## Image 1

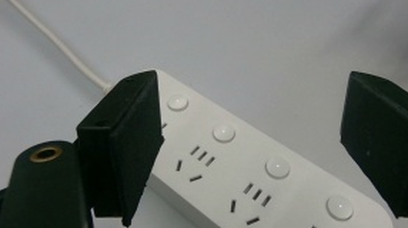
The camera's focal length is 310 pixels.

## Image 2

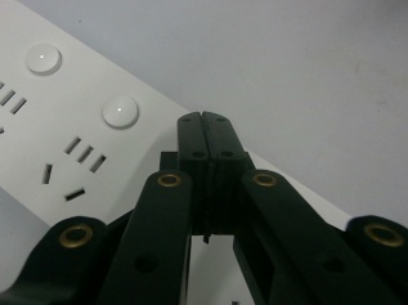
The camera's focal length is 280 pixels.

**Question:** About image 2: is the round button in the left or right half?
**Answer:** Left.

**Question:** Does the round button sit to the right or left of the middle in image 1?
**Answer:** Right.

